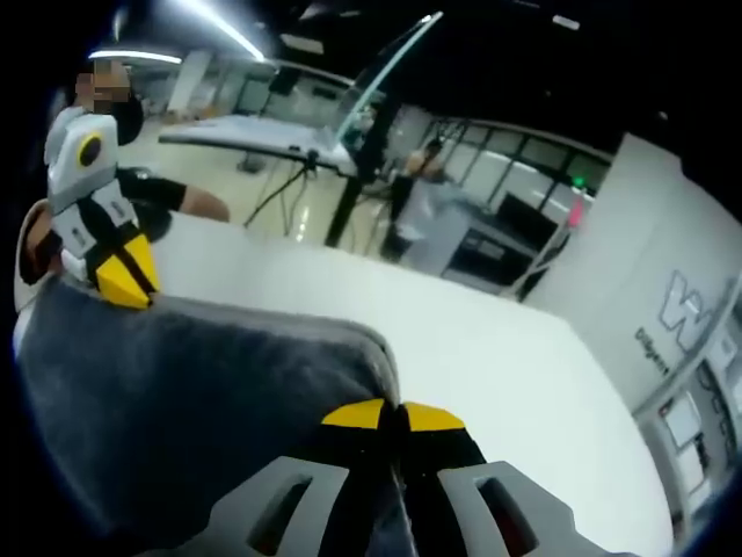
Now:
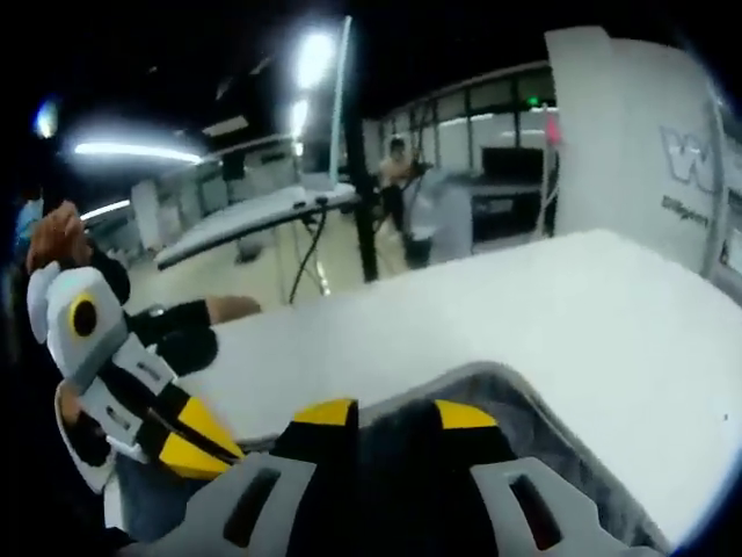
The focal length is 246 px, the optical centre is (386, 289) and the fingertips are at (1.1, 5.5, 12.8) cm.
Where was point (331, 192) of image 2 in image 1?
[326, 150]
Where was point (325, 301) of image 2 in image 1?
[279, 240]
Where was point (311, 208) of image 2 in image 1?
[303, 156]
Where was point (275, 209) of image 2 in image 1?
[276, 141]
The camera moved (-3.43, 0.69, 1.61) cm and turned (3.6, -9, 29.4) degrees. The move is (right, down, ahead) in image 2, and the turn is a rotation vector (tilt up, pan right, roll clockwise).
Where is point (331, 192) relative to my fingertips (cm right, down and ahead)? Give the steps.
In image 1: (326, 150)
Lens distortion: too large to triangulate
Depth by eye ~ 26.4 cm
Right of the camera ~ -6.4 cm
Down from the camera ~ -11.3 cm
Offset = (right, down, depth) - fingertips = (-6.4, -11.3, 26.4) - (1.1, 5.5, 12.8) = (-7.5, -16.8, 13.6) cm
Between the fingers? no
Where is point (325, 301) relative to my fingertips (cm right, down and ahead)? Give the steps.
In image 1: (279, 240)
Lens distortion: too large to triangulate
Depth by eye ~ 30.9 cm
Right of the camera ~ -7.9 cm
Down from the camera ~ 1.5 cm
Offset = (right, down, depth) - fingertips = (-7.9, 1.5, 30.9) - (1.1, 5.5, 12.8) = (-9.0, -4.0, 18.1) cm
Between the fingers? no
